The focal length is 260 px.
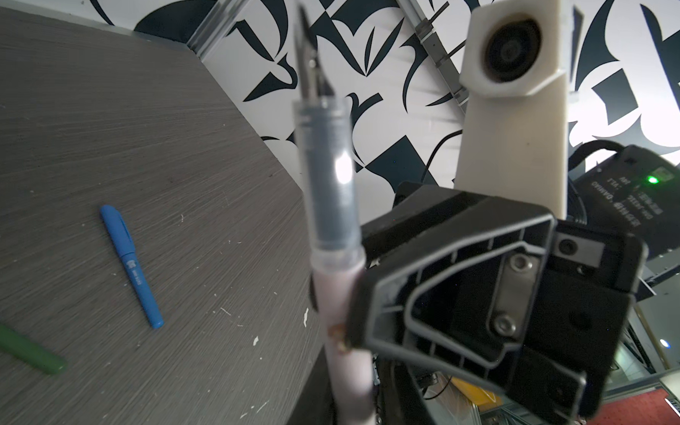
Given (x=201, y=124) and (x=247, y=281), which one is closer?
(x=247, y=281)

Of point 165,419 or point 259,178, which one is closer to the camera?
point 165,419

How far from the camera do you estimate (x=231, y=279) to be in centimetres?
38.9

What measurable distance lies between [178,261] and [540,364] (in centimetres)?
37.5

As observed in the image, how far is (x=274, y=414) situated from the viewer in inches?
13.20

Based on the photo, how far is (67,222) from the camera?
0.911 ft

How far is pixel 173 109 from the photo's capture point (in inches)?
18.72

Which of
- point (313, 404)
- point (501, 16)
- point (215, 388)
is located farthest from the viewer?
point (215, 388)

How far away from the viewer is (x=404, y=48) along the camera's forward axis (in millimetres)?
579

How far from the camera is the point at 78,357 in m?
0.237

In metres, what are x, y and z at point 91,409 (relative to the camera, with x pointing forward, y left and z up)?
(0.227, 0.201, -0.149)

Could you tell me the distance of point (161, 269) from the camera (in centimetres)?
32.3

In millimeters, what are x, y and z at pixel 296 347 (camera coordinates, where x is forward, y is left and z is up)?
(414, 66, -199)

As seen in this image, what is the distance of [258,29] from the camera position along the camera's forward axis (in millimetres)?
635

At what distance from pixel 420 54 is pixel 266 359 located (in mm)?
642

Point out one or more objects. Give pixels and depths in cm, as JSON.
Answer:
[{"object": "blue pen", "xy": [133, 265], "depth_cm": 29.2}]

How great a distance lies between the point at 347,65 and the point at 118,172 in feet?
1.637

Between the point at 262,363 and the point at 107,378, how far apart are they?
0.162 meters
